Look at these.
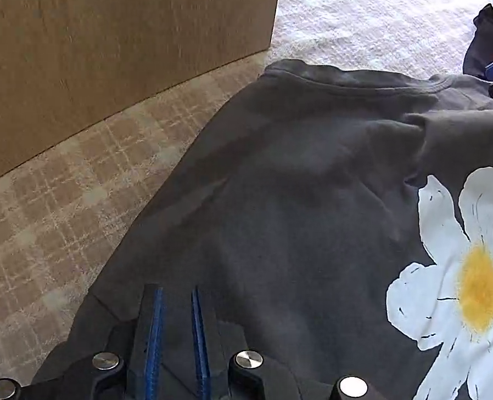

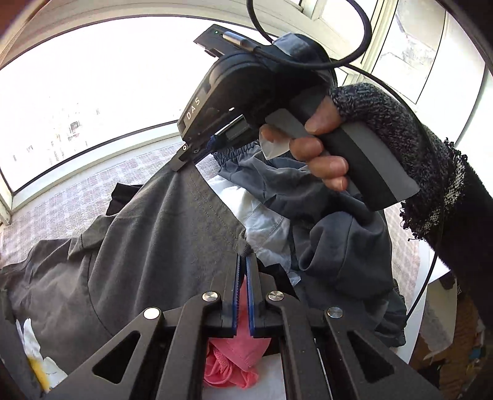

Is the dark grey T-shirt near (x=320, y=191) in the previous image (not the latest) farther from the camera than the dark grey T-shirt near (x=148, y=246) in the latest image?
Yes
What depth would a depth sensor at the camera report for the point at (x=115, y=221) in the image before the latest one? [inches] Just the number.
7.3
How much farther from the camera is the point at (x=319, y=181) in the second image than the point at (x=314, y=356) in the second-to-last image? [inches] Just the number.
2.4
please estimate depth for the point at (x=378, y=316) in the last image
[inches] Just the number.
6.4
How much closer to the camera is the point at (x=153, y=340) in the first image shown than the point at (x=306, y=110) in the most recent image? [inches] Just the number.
1.2
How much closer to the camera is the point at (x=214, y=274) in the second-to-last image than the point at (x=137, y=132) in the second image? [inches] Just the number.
8.1
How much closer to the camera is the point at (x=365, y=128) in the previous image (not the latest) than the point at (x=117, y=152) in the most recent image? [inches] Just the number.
4.7
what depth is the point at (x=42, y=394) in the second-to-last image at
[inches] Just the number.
2.2
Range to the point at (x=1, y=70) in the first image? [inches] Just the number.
5.6
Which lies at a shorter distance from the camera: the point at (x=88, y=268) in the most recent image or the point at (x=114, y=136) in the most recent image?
point at (x=88, y=268) in the most recent image
